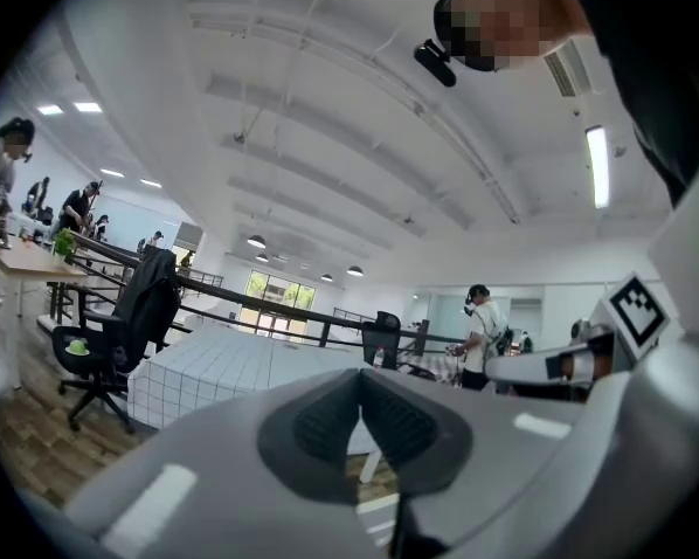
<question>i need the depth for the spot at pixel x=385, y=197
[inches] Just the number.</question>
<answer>143.9</answer>
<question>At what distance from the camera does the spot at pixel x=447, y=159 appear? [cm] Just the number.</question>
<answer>221.7</answer>
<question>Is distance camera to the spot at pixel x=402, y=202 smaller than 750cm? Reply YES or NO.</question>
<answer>YES.</answer>
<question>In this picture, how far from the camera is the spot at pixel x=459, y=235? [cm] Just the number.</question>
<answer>384.6</answer>
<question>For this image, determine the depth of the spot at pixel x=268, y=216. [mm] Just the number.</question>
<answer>4929</answer>
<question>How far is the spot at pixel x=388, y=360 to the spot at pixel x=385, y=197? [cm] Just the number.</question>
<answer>337.2</answer>
